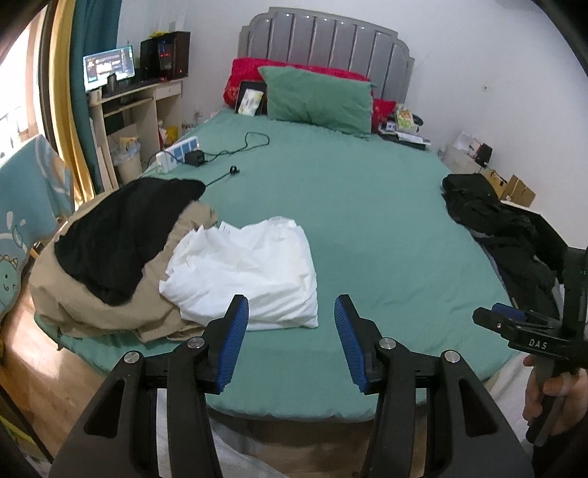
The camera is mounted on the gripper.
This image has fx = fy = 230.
<question>In this picture, how far from the camera is the point at (449, 356)? Answer in metres. Digits only.</question>
<answer>0.061</answer>
<question>Where in the image do you see the green bed, and how far from the camera (in metres)?</question>
<answer>(368, 221), 0.566 meters</answer>
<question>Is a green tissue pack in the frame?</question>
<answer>no</answer>
<question>Is a green pillow visible?</question>
<answer>yes</answer>
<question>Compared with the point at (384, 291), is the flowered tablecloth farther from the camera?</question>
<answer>not in this picture</answer>
